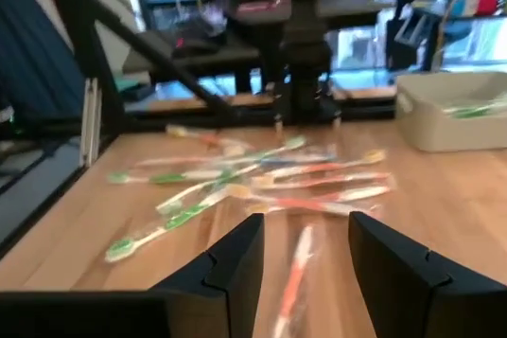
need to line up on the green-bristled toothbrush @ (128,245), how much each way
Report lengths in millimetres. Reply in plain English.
The end effector points straight at the green-bristled toothbrush @ (128,245) after shifting 181mm left and 140mm down.
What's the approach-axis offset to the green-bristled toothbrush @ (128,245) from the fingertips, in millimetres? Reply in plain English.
The forward offset of the green-bristled toothbrush @ (128,245) from the gripper's fingertips along the tool axis is 188mm.
